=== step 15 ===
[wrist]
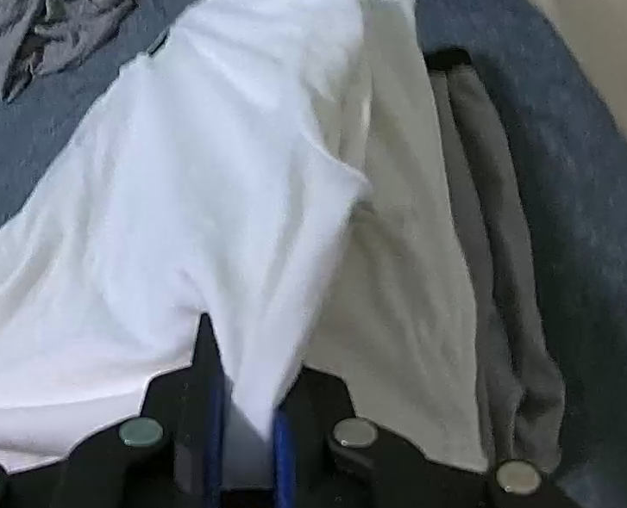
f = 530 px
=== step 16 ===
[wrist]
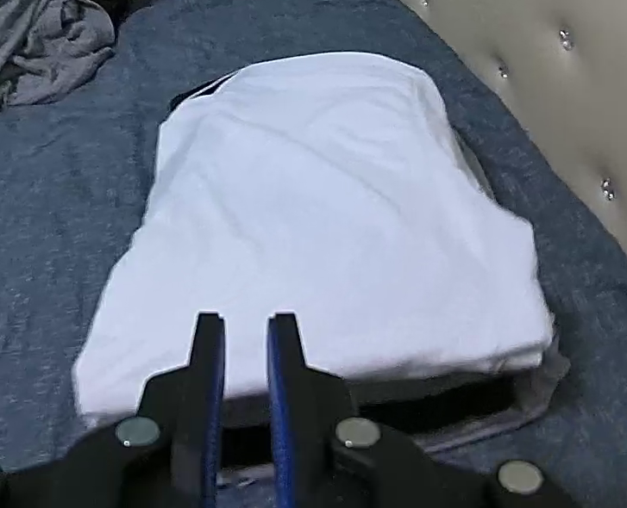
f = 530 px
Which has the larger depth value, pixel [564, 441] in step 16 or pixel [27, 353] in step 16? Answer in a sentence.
Pixel [27, 353] in step 16 sits farther back.
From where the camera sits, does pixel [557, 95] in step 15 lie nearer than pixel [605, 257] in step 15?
nope
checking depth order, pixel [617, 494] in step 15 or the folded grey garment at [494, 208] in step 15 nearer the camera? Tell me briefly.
Should be pixel [617, 494] in step 15.
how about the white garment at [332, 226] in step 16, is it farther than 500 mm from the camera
nope
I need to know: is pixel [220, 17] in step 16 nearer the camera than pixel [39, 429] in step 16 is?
nope
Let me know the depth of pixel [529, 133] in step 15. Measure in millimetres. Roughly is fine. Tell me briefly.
344 mm, roughly.
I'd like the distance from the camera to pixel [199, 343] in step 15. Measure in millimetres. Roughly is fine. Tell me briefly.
Estimated at 100 mm.
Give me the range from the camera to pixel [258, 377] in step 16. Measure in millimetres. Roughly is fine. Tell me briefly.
Looks like 233 mm.
